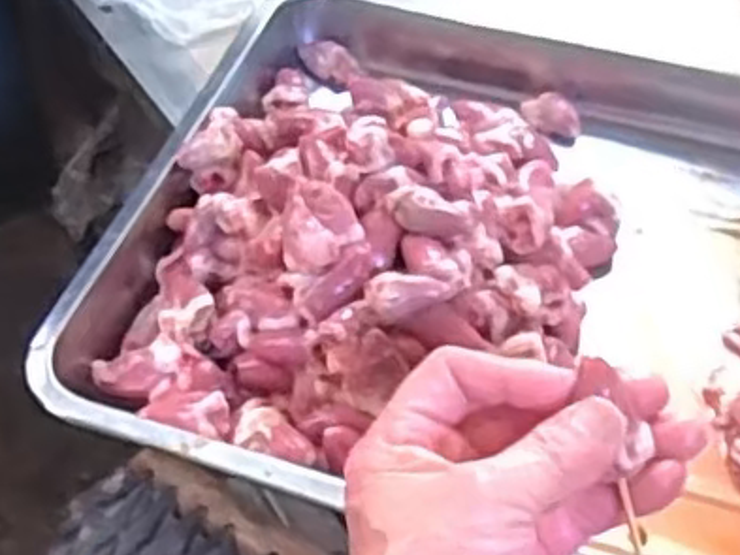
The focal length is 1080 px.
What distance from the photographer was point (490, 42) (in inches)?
24.84

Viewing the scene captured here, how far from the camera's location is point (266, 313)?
1.469ft

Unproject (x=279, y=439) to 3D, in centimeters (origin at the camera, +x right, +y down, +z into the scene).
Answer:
(-3.7, 6.2, 42.1)

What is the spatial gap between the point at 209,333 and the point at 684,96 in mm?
324

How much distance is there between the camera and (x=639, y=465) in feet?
1.181

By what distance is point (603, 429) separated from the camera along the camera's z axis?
0.349 m

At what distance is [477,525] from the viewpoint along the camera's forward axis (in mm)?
314

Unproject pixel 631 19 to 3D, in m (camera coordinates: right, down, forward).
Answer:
(0.165, -0.167, 0.701)

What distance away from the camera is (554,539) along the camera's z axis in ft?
1.210

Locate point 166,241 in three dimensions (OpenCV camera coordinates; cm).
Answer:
(-9.9, -1.8, 50.9)

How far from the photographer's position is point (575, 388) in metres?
0.363

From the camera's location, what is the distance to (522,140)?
565 mm

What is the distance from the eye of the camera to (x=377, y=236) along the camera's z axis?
0.455 metres
